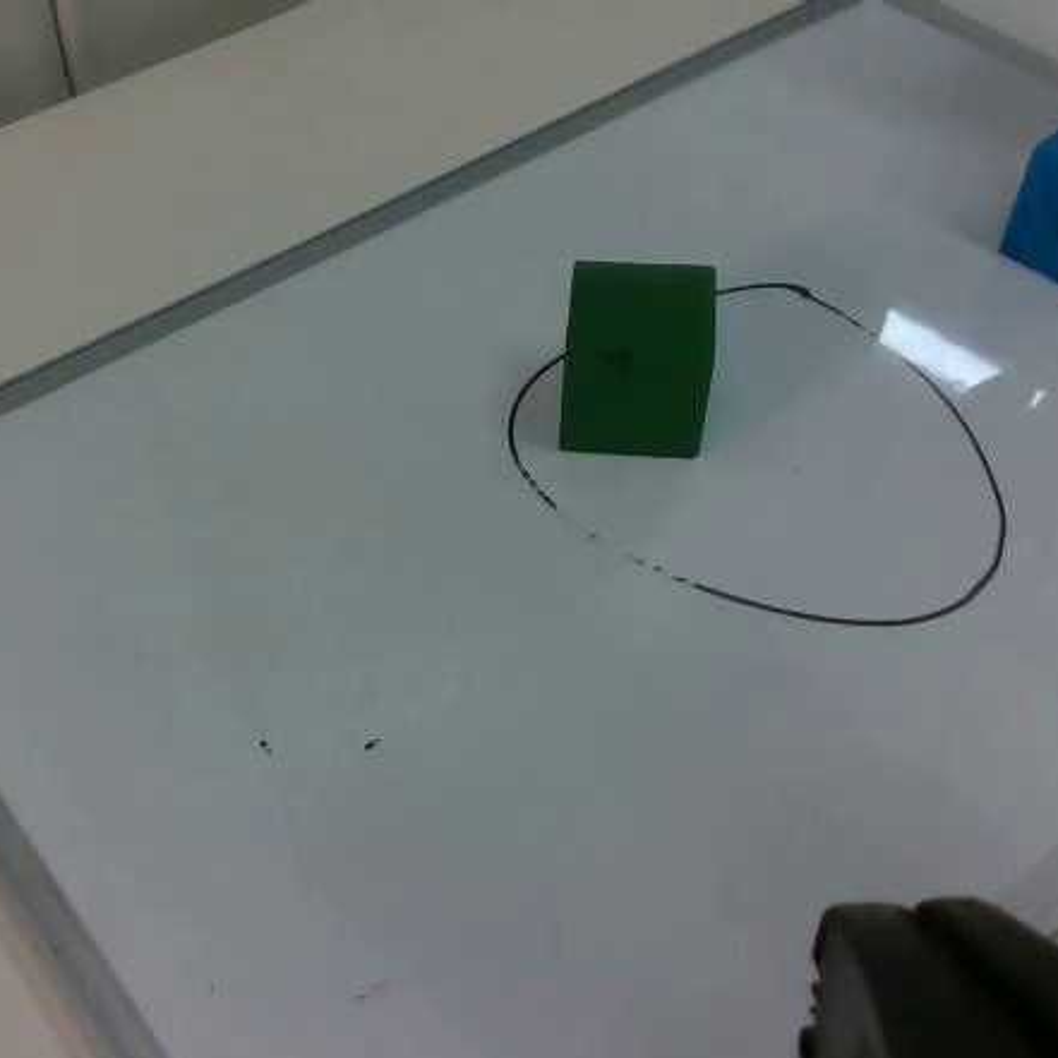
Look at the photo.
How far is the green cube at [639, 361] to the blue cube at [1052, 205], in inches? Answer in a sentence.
It's about 7.7 in.
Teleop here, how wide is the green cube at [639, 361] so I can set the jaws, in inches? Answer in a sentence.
It measures about 2.0 in.
